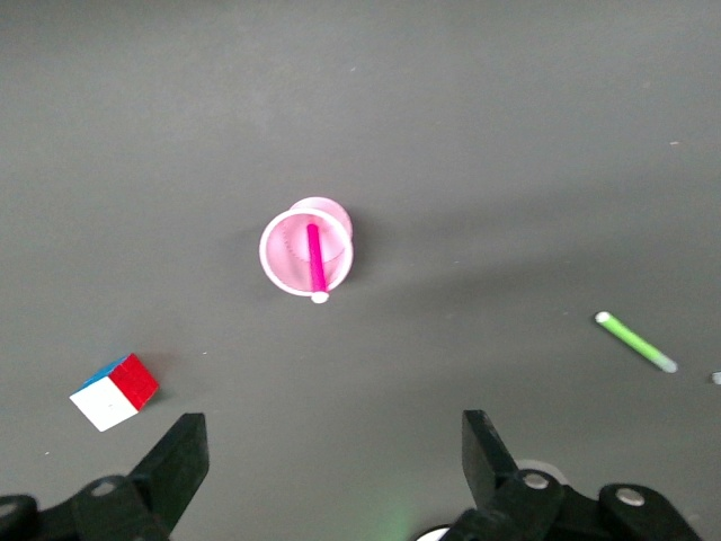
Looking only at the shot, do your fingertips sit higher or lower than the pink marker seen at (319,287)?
lower
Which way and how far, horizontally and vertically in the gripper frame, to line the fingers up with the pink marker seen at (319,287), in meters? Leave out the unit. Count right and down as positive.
(-0.034, -0.026)
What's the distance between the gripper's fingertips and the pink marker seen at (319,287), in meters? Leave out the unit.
0.274
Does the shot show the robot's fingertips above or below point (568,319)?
below
